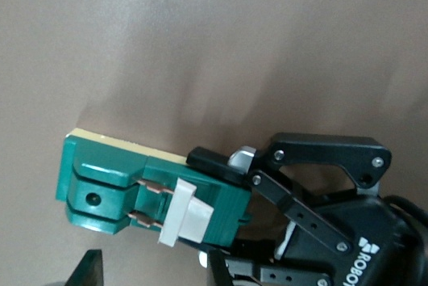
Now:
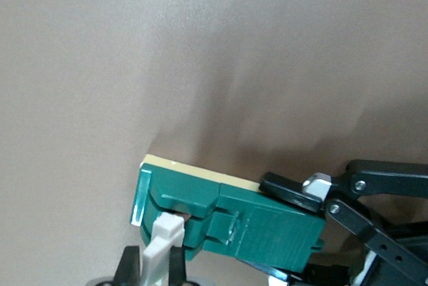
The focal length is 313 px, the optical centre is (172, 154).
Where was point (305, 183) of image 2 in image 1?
[231, 156]
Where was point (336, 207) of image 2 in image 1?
[258, 178]
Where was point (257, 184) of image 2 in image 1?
[185, 158]
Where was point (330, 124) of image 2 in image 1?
[258, 99]
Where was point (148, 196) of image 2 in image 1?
[72, 168]
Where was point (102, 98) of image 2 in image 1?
[28, 67]
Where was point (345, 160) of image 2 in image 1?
[271, 133]
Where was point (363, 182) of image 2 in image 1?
[281, 152]
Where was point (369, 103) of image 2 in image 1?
[293, 78]
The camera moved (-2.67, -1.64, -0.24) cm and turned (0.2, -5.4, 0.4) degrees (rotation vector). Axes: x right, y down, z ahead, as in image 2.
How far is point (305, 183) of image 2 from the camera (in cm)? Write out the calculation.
Same point in image 1: (231, 156)
Lens distortion: small
With the camera's turn undone = (231, 156) rotated by (-0.2, 5.4, -0.4) degrees = (262, 157)
Parallax in x = 262 − 305 = -43 px
Pixels from centre = 262 − 172 = 90 px
Depth = (focal length × move right − pixels from centre × move ahead) ÷ parallax = (313 × (-2.67) − 90 × (-0.24)) ÷ (-43) = (-835.71 − (-21.6)) ÷ (-43) = -814.11 ÷ (-43) = 18.9 cm
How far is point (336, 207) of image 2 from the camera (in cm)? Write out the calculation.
Same point in image 1: (258, 178)
Lens distortion: small
With the camera's turn undone = (258, 178) rotated by (-0.2, 5.4, -0.4) degrees = (291, 179)
Parallax in x = 291 − 336 = -45 px
Pixels from centre = 291 − 172 = 119 px
Depth = (focal length × move right − pixels from centre × move ahead) ÷ parallax = (313 × (-2.67) − 119 × (-0.24)) ÷ (-45) = (-835.71 − (-28.56)) ÷ (-45) = -807.15 ÷ (-45) = 17.9 cm
